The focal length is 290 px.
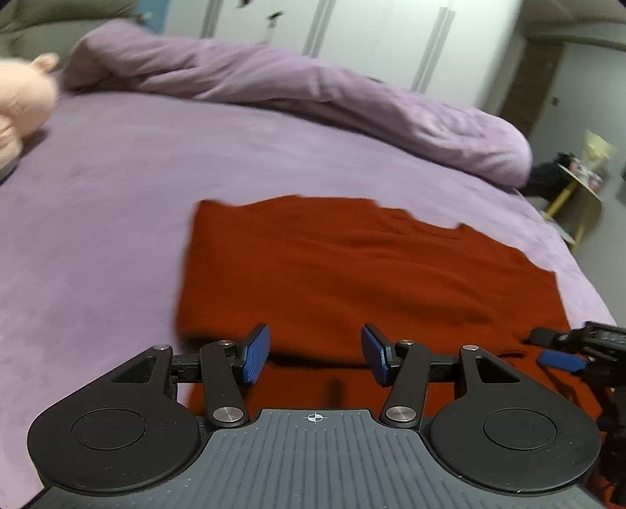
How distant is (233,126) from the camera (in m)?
0.532

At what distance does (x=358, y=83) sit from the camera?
2.132 feet

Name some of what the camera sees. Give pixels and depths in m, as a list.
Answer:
- purple bed (117,187): 0.288 m

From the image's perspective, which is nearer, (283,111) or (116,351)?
(116,351)

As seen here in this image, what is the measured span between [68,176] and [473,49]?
2270mm

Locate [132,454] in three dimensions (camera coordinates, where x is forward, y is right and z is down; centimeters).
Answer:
(4.1, -3.7, 4.0)

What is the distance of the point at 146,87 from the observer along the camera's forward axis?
0.614 metres

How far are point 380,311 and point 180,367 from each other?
0.147 m

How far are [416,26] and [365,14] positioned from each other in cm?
34.8

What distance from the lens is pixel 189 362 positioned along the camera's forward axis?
0.089 meters

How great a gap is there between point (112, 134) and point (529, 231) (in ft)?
2.936

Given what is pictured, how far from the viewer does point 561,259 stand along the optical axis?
49.5 cm

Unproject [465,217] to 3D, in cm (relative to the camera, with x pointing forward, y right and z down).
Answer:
(47.9, 27.7, -7.6)

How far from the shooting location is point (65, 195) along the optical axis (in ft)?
0.820

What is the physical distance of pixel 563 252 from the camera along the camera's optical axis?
0.535 meters

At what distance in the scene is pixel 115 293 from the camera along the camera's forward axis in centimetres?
18.9

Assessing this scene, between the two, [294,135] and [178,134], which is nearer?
[178,134]
